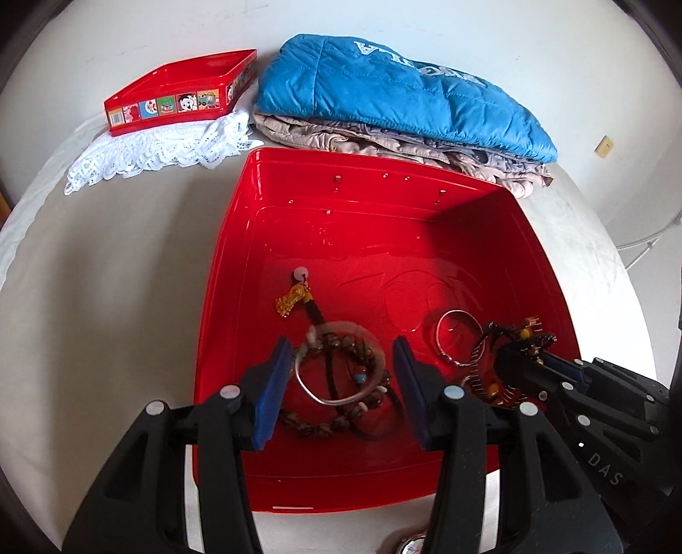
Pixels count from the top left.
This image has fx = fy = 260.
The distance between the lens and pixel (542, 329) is 0.17 meters.
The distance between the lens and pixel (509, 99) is 0.30 meters.
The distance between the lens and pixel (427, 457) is 0.15 meters.
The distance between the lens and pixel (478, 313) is 0.22 meters.
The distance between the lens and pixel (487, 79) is 0.42 meters.
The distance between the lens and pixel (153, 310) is 0.17 meters.
